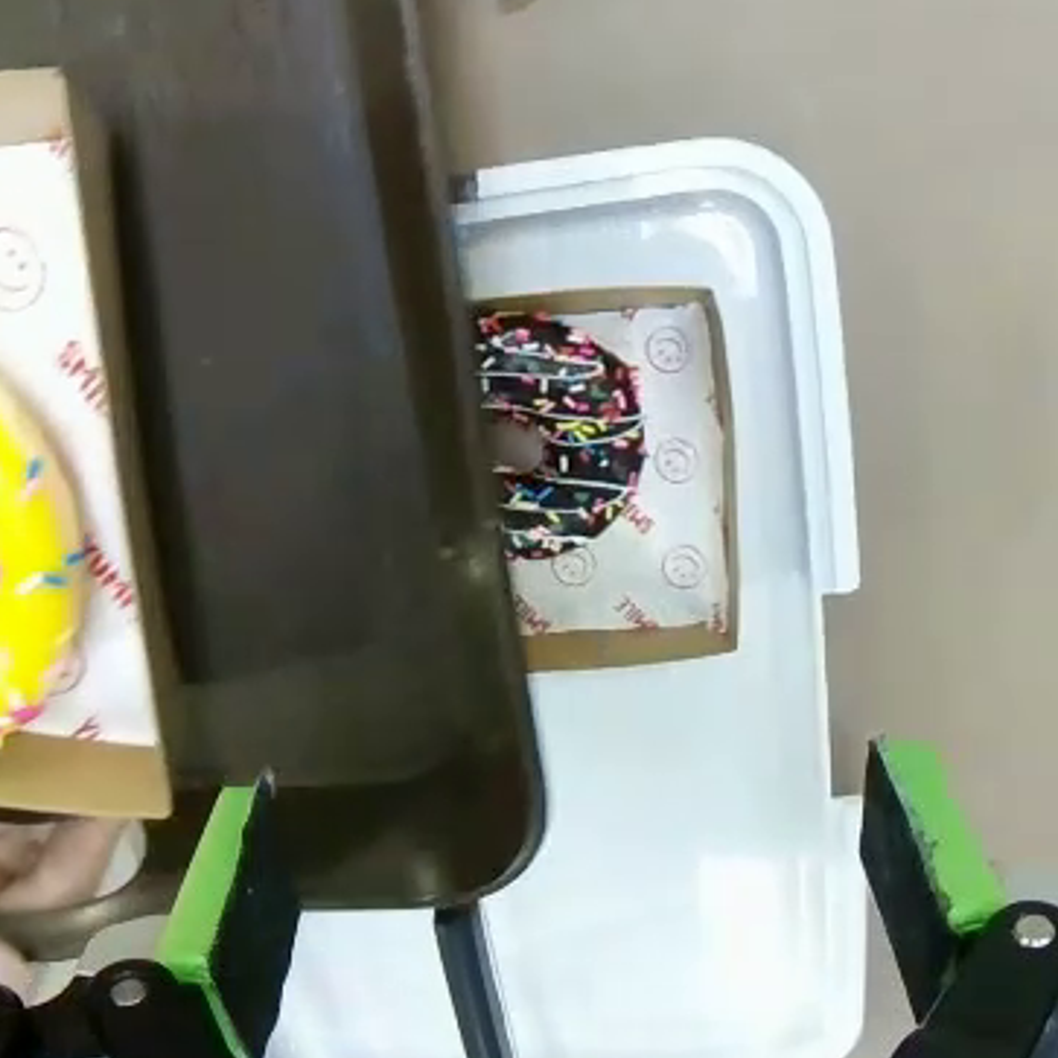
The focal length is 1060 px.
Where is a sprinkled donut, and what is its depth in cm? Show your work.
Pixel: (555, 383)
Endpoints: (546, 317), (584, 541)
Size in the image = √((584 - 546)² + (541 - 317)²) = 227 px
Actual size ≈ 8.4 cm
Depth = focal length · actual size / size in the image = 1060 · 8.4 / 227 = 39.2 cm
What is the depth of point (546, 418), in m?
0.38
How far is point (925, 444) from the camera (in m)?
0.42
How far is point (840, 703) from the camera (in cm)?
44.7
